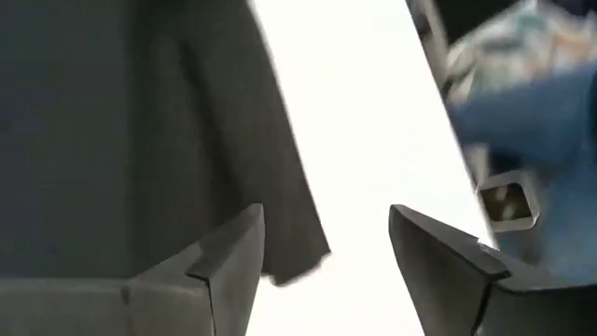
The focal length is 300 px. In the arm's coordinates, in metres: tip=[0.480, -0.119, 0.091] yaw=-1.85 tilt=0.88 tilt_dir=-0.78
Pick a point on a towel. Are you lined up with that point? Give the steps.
Towel: pixel (159, 130)
Where the gripper would land, going straight down: (247, 251)
Gap right in the image ≈ -0.058 m
Gap up in the image ≈ 0.061 m
Image right, in the arm's axes = (cos(yaw), sin(yaw)) = (cos(-1.85), sin(-1.85)) = (-0.276, -0.961)
Image up, in the arm's axes = (-sin(yaw), cos(yaw)) = (0.961, -0.276)
Move = gap right * image right + gap up * image up = -0.058 * (-0.276, -0.961) + 0.061 * (0.961, -0.276) = (0.075, 0.039) m
New position = tip + move = (0.480, -0.119) + (0.075, 0.039) = (0.555, -0.080) m
Length of the move = sqrt(0.075^2 + 0.039^2) = 0.085 m
Lined up (within 0.02 m)? 0.085 >= 0.02, so no
